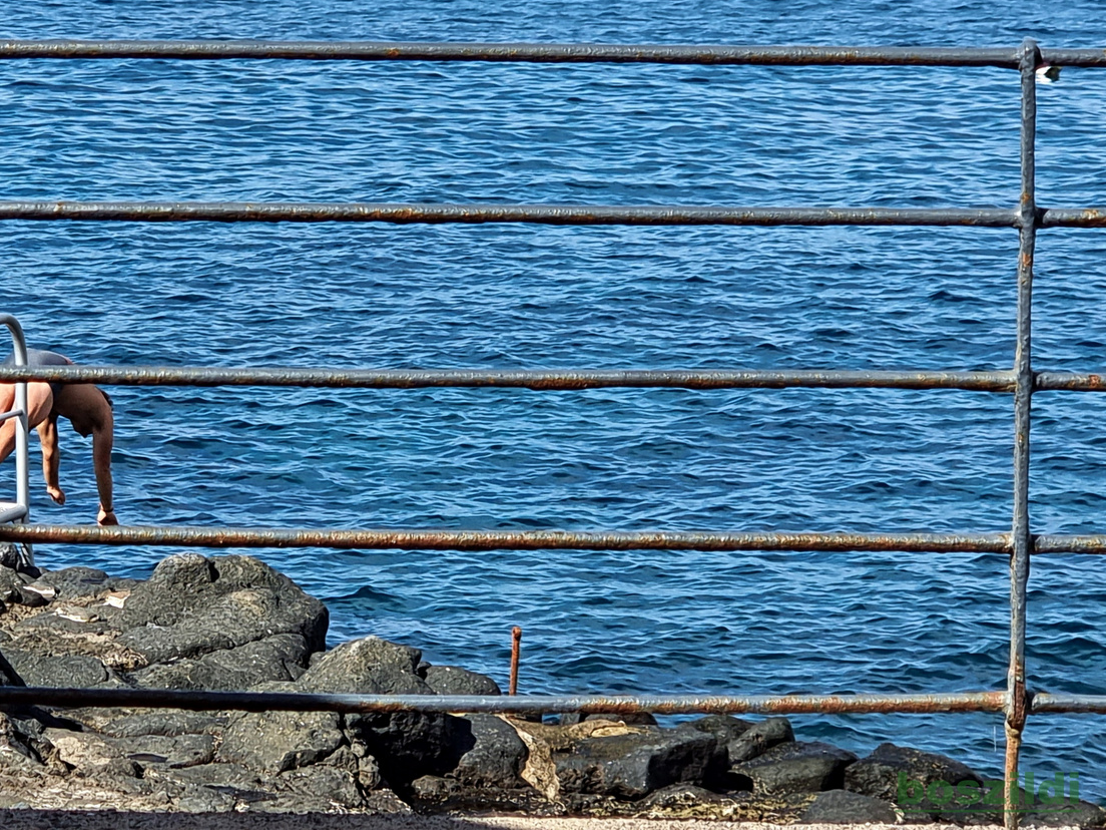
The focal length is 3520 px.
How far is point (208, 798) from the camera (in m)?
12.211
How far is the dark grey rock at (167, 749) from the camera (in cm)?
1457.8
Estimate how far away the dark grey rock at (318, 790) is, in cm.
1380.5
